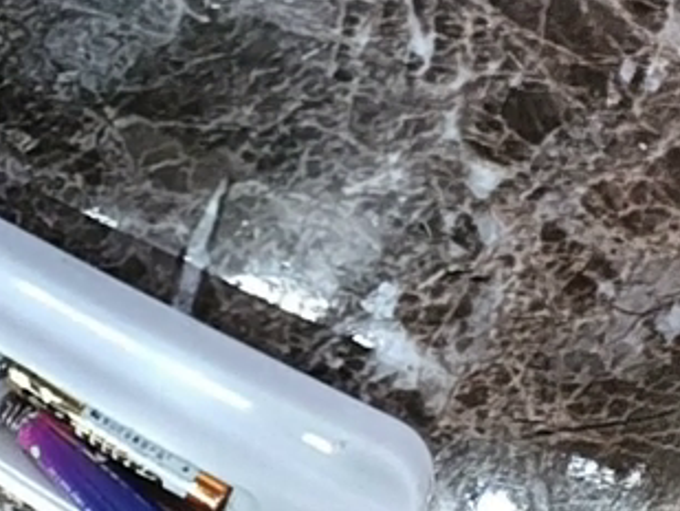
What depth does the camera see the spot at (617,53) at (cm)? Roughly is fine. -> 10 cm
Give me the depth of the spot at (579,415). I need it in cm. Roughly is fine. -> 11 cm
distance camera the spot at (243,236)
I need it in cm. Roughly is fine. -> 12 cm
